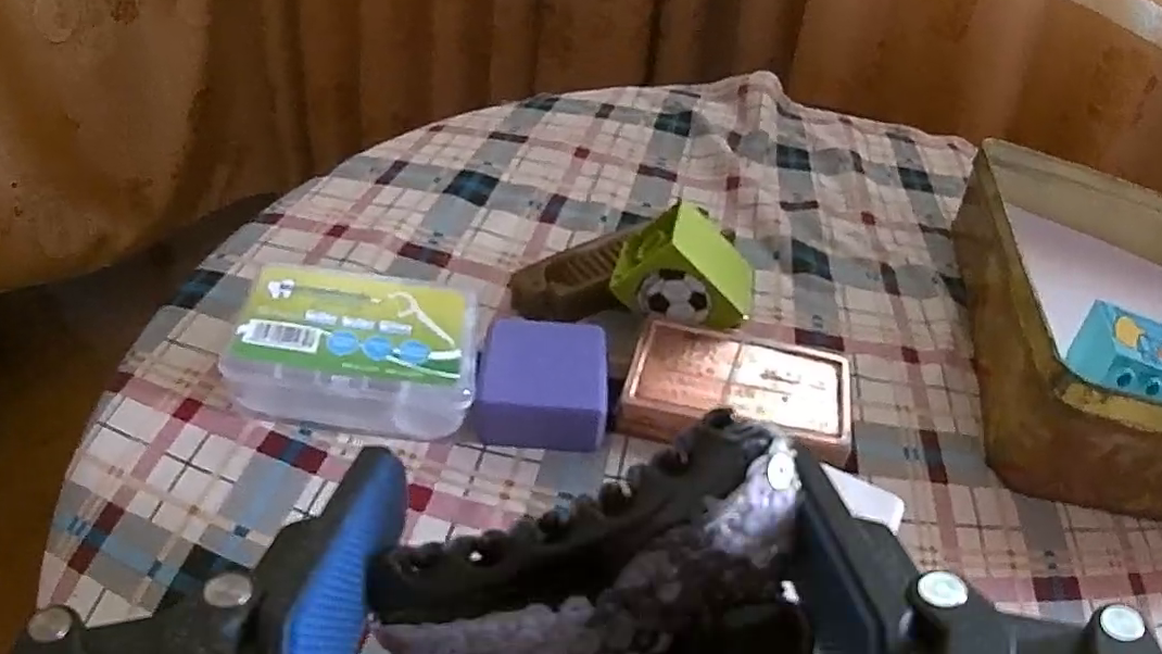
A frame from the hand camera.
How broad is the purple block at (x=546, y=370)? Approximately 1.5 inches
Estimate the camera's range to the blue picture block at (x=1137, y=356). Approximately 7.4 inches
